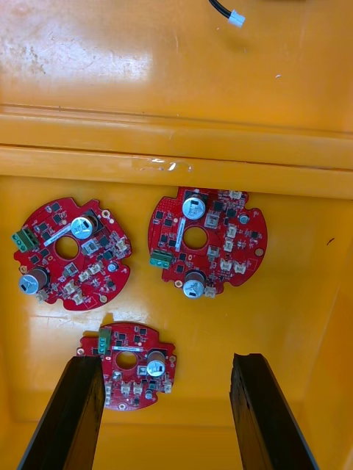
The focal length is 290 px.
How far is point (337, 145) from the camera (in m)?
0.15
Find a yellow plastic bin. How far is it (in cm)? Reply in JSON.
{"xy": [126, 108], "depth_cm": 20.0}
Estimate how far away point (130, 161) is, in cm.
14.8
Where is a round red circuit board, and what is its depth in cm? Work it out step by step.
Pixel: (235, 242)
Edge pixels: (147, 238), (265, 247)
Apparent span = √((265 - 147)² + (247 - 238)²) = 118 px
Physical span ≈ 9.1 cm
Distance = focal length · physical span / apparent span = 290 · 9.1 / 118 = 22.4 cm
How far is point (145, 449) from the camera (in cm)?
28.8
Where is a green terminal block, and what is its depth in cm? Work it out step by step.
Pixel: (25, 240)
Edge pixels: (19, 231), (31, 249)
Apparent span = √((31 - 19)² + (249 - 231)²) = 22 px
Physical span ≈ 1.6 cm
Distance = focal length · physical span / apparent span = 290 · 1.6 / 22 = 21.1 cm
